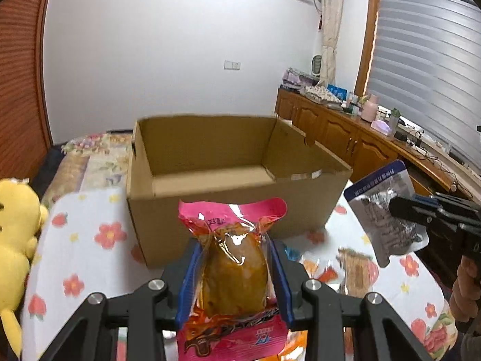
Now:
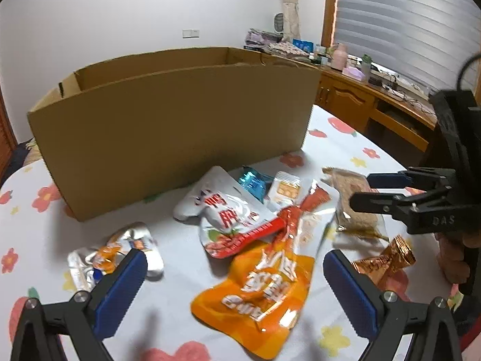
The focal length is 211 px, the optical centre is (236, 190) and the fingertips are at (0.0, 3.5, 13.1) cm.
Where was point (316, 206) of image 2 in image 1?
[327, 280]
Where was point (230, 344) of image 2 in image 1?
out of view
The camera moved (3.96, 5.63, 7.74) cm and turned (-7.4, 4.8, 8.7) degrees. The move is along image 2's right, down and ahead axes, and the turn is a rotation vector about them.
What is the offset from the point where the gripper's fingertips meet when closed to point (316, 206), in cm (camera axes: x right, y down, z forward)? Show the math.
In image 1: (327, 280)
Lens distortion: too large to triangulate
Depth ≈ 18.7 cm
Right of the camera ≈ 7.5 cm
Down from the camera ≈ 1.5 cm
Offset = (right, down, depth) − fingertips = (7.5, 1.5, 18.7) − (0.0, 3.5, 13.1) = (7.5, -2.0, 5.6) cm
Between the fingers? no
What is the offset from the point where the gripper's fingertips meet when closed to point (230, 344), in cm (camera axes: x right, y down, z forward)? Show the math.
In image 1: out of view, so can't triangulate
Depth ≈ 11.1 cm
Right of the camera ≈ -0.4 cm
Down from the camera ≈ 10.1 cm
Offset = (right, down, depth) − fingertips = (-0.4, 10.1, 11.1) − (0.0, 3.5, 13.1) = (-0.4, 6.6, -2.0) cm
Between the fingers? no
